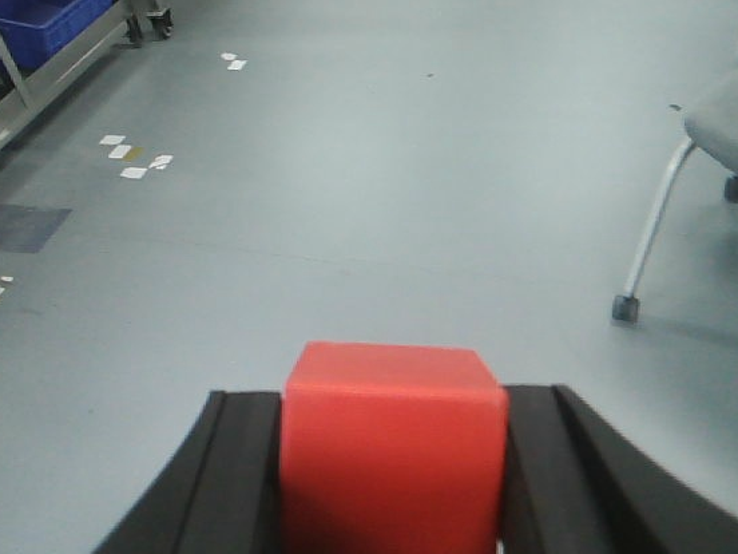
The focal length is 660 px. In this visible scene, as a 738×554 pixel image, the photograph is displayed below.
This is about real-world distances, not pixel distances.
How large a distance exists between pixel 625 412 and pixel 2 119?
69.92 inches

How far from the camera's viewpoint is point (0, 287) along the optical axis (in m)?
1.580

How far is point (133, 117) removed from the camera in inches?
82.47

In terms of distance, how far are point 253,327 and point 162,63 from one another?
1.382m

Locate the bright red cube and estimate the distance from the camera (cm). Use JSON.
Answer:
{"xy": [391, 491], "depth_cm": 9.7}

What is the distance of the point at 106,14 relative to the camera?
7.529ft

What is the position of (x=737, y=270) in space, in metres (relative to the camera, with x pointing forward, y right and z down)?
(1.298, 0.727, -0.012)

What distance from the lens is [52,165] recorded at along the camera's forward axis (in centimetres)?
194.4

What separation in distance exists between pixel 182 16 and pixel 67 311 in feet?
5.244

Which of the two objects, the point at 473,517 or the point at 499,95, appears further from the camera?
the point at 499,95

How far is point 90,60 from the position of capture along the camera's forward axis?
7.288 feet

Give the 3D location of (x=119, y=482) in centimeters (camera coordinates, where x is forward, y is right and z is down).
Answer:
(117.8, -43.0, 35.5)

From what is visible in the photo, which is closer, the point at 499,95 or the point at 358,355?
the point at 358,355

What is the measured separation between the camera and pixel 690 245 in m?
1.361

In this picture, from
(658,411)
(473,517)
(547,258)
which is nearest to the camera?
(473,517)

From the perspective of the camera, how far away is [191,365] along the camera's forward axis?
1335mm

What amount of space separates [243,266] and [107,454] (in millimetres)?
489

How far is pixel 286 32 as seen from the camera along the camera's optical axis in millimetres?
2393
